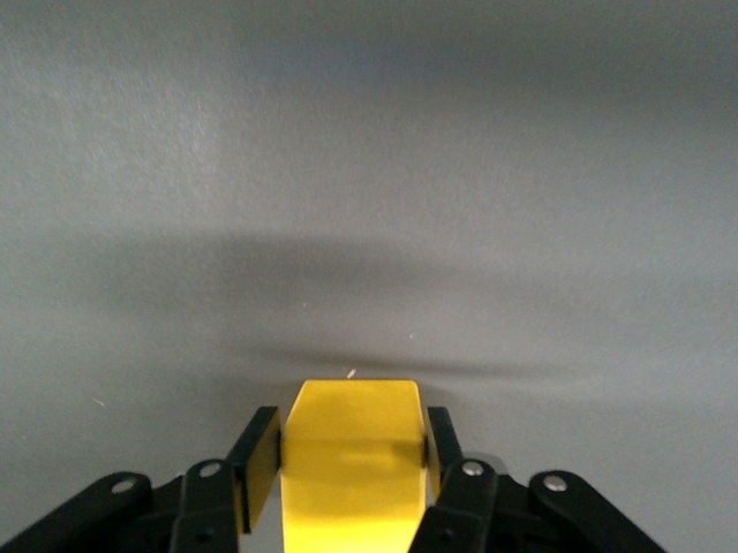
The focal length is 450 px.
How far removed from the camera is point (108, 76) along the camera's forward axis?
17.5 centimetres

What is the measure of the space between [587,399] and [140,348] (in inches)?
7.86

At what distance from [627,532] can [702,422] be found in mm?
147

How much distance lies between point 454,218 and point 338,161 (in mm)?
53

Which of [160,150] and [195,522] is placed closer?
[195,522]

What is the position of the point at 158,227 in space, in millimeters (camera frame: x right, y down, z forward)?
(-89, -21, 186)

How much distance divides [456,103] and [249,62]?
0.271ft

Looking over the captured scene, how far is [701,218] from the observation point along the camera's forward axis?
0.18m

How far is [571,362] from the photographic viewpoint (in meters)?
0.20

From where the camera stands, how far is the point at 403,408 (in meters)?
0.16

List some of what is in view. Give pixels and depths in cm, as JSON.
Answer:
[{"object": "block", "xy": [352, 461], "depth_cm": 13.8}]

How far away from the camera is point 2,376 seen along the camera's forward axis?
0.20m

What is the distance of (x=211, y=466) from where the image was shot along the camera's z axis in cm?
11.6

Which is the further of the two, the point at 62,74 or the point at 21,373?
the point at 21,373

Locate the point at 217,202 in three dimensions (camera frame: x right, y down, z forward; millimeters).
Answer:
(-64, -31, 184)

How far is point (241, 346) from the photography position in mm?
195

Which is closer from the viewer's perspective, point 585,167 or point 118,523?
point 118,523

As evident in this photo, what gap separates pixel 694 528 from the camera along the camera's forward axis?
0.21m
